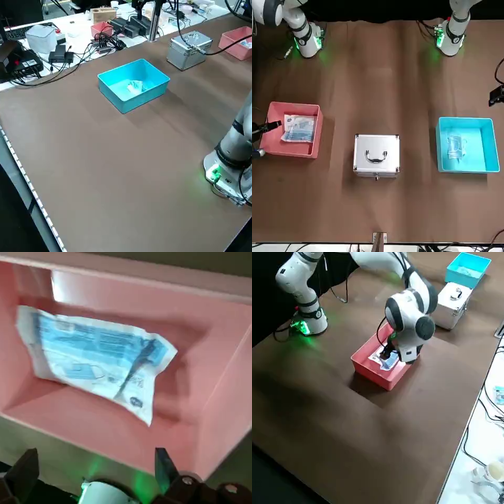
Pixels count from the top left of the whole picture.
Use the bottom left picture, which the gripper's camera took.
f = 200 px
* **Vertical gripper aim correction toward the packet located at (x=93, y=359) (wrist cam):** up
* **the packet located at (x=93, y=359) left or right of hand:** left
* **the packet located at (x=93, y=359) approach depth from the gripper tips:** 14.0 centimeters
